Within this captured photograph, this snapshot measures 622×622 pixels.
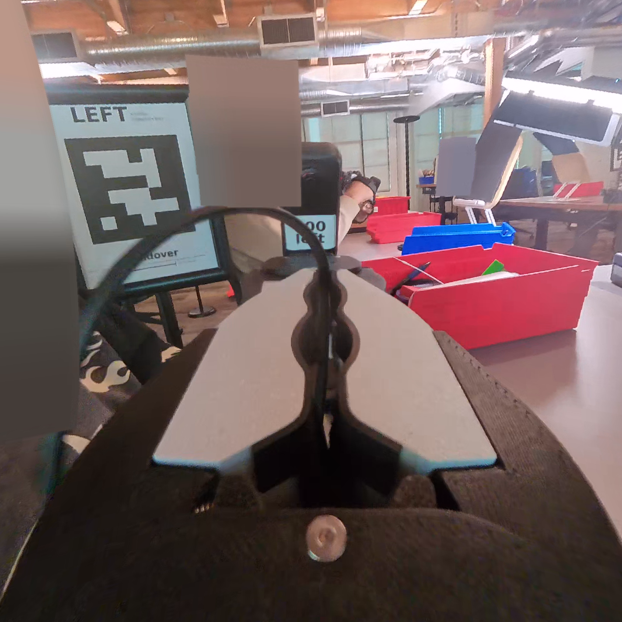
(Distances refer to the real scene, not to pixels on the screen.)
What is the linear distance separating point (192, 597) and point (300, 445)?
31 millimetres

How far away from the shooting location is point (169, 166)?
558 mm

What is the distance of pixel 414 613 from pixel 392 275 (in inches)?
24.24

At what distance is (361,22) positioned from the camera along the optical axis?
395.8cm

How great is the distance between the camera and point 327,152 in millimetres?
235

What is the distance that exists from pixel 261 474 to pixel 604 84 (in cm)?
99.7

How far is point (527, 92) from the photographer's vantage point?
0.768 meters

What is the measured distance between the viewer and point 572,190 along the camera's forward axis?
2505mm

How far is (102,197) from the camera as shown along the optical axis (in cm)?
53.8

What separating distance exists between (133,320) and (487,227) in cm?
105.9

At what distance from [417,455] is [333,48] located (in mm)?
5176

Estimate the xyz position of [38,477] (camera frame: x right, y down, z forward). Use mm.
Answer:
(-162, 99, 222)

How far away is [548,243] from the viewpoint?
330.2 cm

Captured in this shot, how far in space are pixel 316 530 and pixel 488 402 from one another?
45 millimetres

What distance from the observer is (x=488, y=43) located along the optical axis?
4.443 meters

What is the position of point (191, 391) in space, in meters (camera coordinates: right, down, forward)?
(-0.026, 0.017, 0.079)

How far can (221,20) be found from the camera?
4.201 metres

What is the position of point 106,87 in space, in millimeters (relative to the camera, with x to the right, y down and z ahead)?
(-295, -324, 508)
